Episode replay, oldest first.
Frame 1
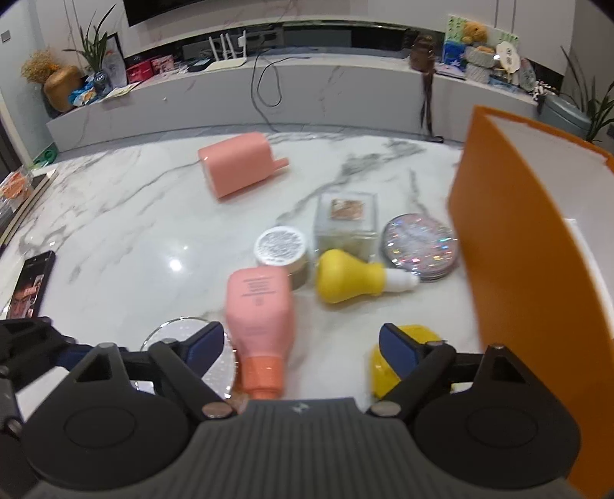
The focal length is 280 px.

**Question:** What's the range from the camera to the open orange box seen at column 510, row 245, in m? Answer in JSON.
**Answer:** {"estimate_m": 0.15}

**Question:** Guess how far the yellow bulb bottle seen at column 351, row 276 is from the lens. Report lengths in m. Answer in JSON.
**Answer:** {"estimate_m": 0.20}

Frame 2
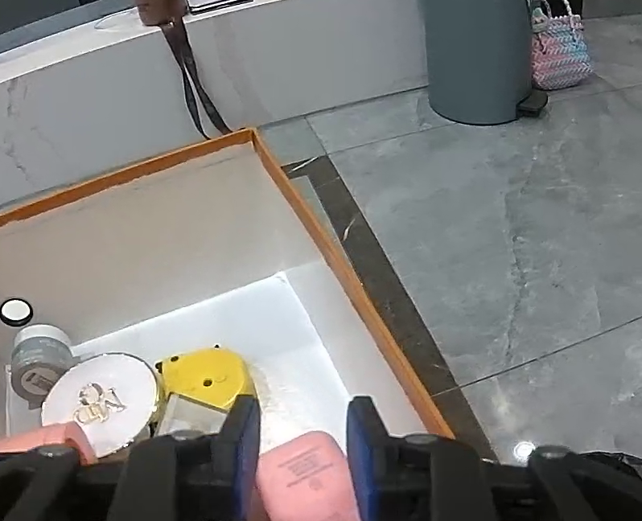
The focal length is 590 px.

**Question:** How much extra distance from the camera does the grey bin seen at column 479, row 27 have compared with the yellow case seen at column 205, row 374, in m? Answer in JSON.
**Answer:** {"estimate_m": 0.83}

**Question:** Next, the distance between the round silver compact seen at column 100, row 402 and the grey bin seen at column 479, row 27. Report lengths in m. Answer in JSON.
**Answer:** {"estimate_m": 1.12}

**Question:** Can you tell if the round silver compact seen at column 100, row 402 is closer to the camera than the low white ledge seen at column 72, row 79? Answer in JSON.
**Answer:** {"estimate": true}

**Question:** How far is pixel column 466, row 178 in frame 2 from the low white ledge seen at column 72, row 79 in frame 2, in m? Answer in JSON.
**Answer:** {"estimate_m": 0.88}

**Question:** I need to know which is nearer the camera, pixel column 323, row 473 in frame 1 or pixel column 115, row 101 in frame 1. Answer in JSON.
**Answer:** {"estimate": "pixel column 323, row 473 in frame 1"}

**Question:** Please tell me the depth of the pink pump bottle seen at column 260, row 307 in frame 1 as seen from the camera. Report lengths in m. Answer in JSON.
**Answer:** {"estimate_m": 0.17}

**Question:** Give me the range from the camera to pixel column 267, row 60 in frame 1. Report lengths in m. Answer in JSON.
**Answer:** {"estimate_m": 1.11}

